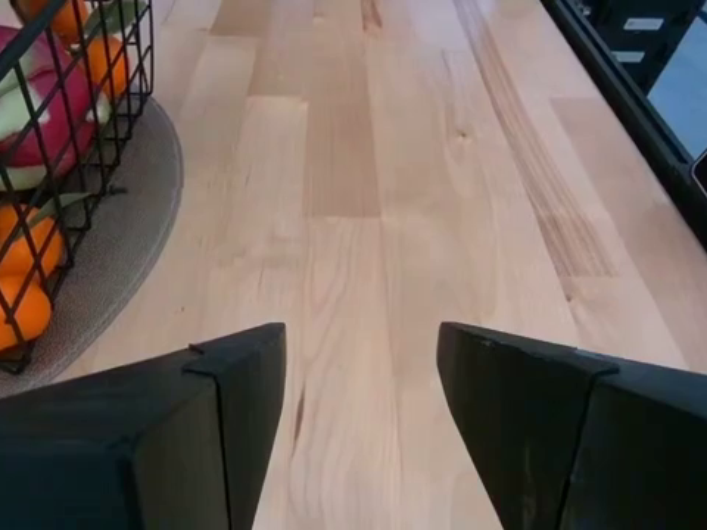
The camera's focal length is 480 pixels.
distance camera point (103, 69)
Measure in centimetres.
26.1

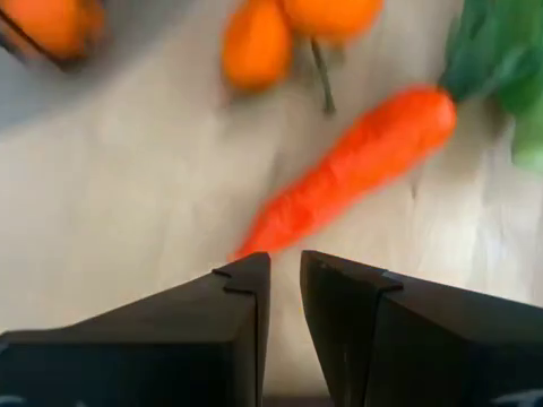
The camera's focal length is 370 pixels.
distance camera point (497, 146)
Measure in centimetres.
26.8

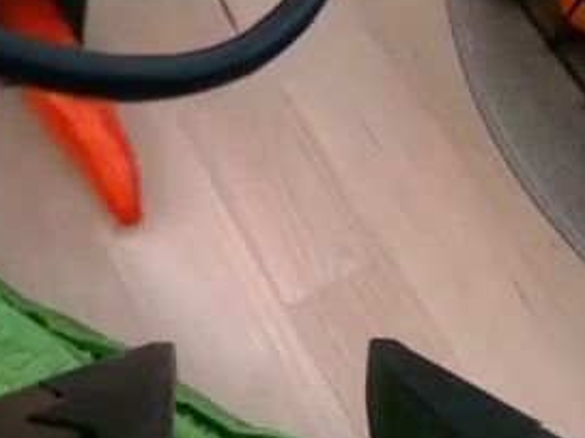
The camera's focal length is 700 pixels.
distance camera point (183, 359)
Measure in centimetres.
24.0

